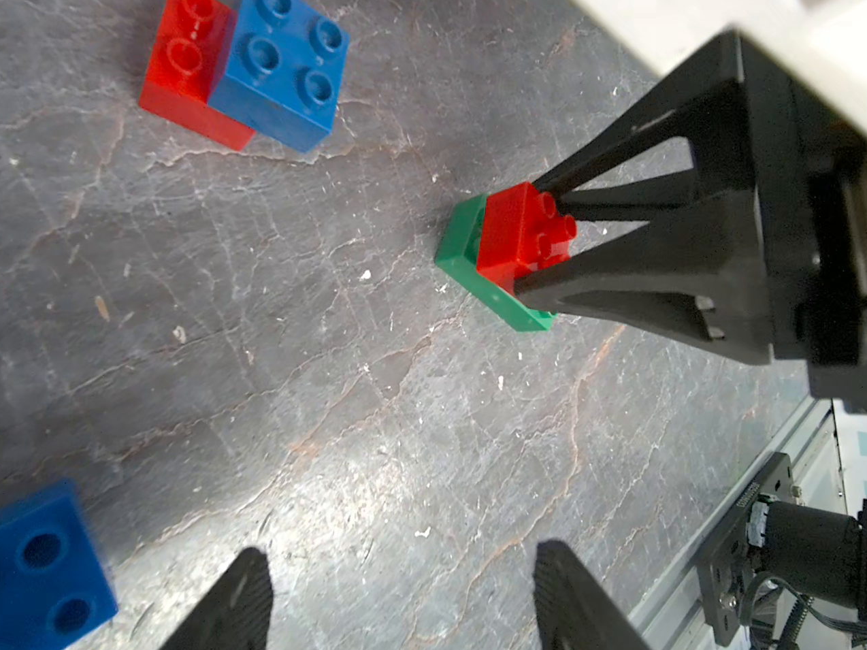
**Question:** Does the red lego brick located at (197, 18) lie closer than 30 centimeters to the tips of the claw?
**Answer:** yep

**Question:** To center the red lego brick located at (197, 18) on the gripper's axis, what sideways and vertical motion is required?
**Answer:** left by 5.6 centimeters / up by 10.0 centimeters

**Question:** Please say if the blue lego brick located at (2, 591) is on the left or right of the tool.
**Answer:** left

